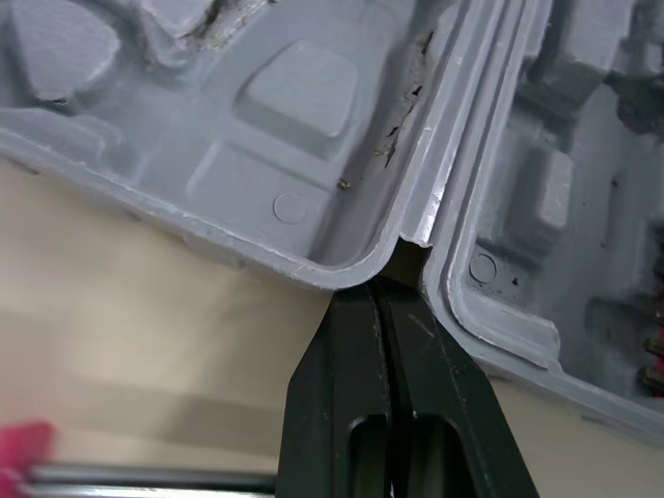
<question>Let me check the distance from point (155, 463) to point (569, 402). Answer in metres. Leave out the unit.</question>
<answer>0.085</answer>
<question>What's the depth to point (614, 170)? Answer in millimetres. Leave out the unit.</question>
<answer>131</answer>
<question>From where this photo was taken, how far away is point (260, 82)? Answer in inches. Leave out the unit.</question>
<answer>4.0</answer>
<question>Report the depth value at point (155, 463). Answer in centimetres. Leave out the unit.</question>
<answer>8.4</answer>
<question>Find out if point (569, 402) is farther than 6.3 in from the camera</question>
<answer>Nope</answer>
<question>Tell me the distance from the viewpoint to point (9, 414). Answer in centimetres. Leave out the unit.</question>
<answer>8.0</answer>
